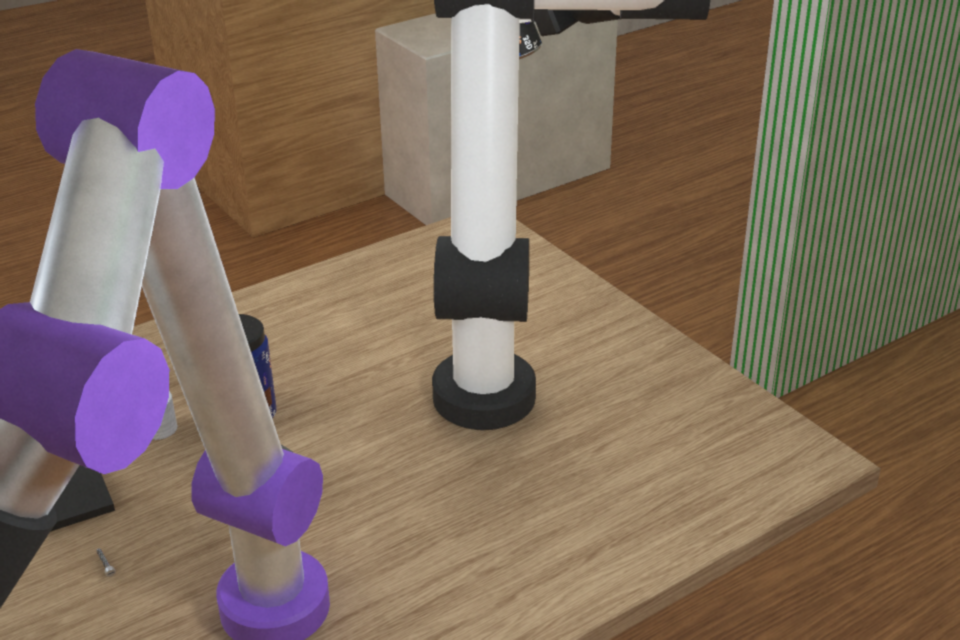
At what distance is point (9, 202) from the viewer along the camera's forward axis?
126.88 inches

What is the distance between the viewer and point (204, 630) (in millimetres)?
1176

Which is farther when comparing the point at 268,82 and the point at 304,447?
the point at 268,82

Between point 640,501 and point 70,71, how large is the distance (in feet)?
2.431

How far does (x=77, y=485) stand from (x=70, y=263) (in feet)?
2.151

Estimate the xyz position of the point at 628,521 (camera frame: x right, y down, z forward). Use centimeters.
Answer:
(15.0, 20.4, 129.0)

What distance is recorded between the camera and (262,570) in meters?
1.125

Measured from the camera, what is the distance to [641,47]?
4.021 meters

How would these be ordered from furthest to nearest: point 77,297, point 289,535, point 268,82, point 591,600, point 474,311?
point 268,82 > point 474,311 > point 591,600 > point 289,535 > point 77,297

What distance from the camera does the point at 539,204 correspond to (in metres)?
3.182

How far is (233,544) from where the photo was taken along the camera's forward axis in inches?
44.39

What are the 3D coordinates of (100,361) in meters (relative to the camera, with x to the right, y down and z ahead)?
(-0.202, 0.022, 0.678)

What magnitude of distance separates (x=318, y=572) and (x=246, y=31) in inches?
73.30

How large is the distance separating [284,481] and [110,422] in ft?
1.234

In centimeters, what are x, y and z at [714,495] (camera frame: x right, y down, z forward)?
(24.3, 18.2, 132.1)

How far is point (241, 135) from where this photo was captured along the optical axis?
2.908 metres

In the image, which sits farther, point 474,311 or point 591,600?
point 474,311

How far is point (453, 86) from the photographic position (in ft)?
4.248

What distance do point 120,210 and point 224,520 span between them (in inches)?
16.03

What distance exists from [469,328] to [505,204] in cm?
14.2

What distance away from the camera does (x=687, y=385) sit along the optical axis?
1478mm

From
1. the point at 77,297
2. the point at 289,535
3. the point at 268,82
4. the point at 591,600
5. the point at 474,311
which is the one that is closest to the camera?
the point at 77,297
